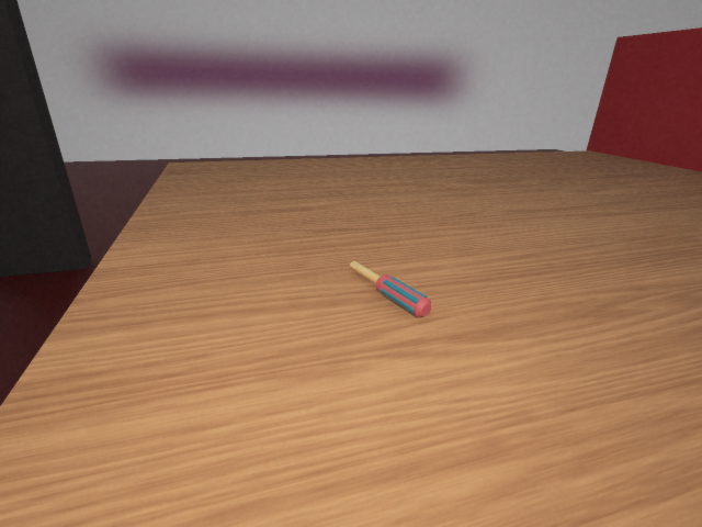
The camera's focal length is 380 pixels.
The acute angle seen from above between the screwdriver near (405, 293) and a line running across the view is 55 degrees.
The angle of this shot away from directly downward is 65 degrees.
